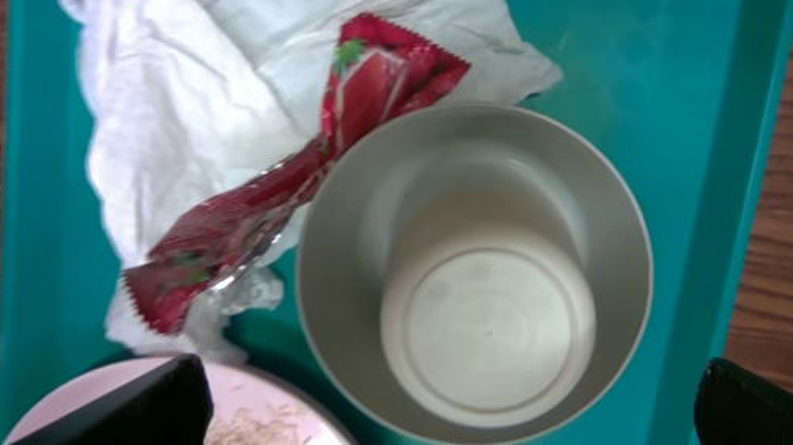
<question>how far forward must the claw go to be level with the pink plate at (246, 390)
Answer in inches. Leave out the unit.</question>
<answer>3.8</answer>
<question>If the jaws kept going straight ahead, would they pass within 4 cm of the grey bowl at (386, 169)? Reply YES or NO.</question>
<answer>YES.</answer>
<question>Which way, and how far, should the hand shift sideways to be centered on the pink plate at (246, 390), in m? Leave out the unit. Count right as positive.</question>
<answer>-0.091</answer>
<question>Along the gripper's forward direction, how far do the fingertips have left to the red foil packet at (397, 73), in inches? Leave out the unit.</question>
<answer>5.0</answer>
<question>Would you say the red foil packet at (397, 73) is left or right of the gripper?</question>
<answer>left</answer>
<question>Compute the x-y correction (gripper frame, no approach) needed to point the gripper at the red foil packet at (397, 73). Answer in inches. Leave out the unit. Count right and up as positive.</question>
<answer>[-0.8, 1.3]</answer>
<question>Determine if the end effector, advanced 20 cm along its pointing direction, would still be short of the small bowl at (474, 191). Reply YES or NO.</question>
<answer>NO.</answer>
